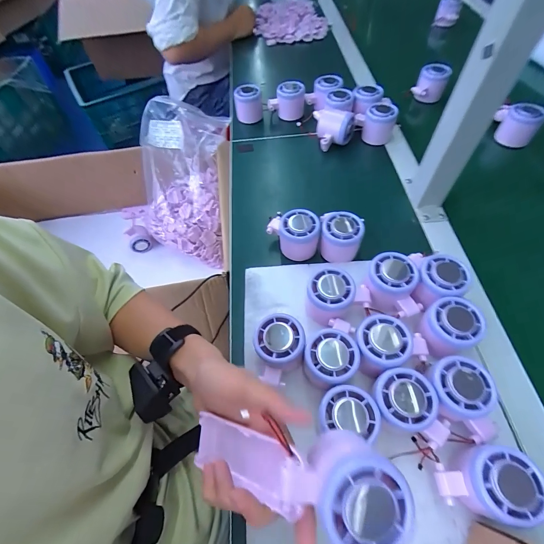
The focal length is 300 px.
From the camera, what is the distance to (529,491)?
0.24 meters

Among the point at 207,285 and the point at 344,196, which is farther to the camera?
the point at 344,196

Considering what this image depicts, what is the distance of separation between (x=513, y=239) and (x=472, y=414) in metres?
0.49

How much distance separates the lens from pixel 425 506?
0.28 meters

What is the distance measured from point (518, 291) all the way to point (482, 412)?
0.47 meters

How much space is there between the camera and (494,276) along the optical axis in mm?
607

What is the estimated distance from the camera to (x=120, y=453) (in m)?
0.27

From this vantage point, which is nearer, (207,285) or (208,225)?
(207,285)

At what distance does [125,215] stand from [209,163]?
32.6 cm

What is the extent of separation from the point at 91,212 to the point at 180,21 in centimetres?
54.0

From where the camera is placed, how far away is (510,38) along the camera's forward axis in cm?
28.2

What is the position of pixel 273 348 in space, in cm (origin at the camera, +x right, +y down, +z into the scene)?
(0.2, 8.0, 31.3)

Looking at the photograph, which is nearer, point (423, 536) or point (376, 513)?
point (376, 513)

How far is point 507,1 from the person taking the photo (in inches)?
10.43

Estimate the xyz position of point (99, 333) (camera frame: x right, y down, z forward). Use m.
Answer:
(-0.186, 0.066, 0.318)

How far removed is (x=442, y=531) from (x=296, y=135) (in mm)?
616

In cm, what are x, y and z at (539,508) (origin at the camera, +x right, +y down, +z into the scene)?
(20.9, 18.4, 23.4)

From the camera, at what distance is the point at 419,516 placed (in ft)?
0.91

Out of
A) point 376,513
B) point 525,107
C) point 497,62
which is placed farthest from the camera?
point 525,107

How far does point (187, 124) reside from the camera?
0.65 m

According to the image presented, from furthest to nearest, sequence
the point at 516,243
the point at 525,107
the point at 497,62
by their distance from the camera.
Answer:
1. the point at 516,243
2. the point at 525,107
3. the point at 497,62

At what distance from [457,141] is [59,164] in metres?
0.88

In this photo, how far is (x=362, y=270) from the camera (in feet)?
1.36
